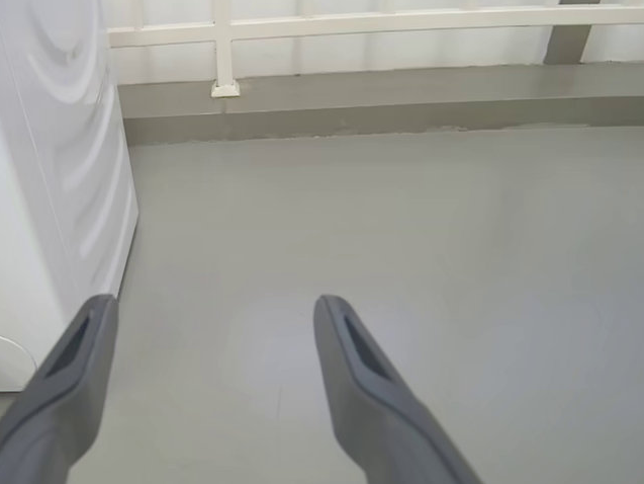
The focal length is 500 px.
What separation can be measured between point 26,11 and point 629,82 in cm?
132.2

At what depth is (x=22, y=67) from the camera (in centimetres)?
38.3

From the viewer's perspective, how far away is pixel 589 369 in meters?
0.683

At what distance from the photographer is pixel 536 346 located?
0.707 m

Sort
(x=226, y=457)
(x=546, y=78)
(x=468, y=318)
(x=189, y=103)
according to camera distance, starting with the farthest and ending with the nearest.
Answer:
1. (x=546, y=78)
2. (x=189, y=103)
3. (x=468, y=318)
4. (x=226, y=457)

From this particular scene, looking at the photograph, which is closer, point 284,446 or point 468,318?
point 284,446

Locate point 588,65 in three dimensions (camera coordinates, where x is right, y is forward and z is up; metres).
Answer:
(0.652, 1.410, 0.442)

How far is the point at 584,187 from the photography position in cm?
103.8

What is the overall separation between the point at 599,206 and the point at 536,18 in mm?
478

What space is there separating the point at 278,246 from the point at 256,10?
0.625 m

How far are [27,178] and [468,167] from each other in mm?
887

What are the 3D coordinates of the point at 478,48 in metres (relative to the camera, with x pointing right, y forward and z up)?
(0.389, 1.387, 0.494)

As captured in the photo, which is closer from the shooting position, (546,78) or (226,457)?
(226,457)

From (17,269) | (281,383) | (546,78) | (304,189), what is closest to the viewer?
(17,269)

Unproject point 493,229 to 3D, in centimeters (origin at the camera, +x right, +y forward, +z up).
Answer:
(27.5, 91.9, 2.2)

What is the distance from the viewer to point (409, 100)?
47.19 inches

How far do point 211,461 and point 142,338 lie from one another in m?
0.207

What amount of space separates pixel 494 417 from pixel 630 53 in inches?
46.60

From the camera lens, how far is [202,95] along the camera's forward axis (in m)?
1.195

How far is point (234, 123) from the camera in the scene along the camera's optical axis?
114.3 cm

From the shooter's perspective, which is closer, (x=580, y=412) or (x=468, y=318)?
(x=580, y=412)

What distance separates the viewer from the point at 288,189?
999 millimetres

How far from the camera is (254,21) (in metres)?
1.117
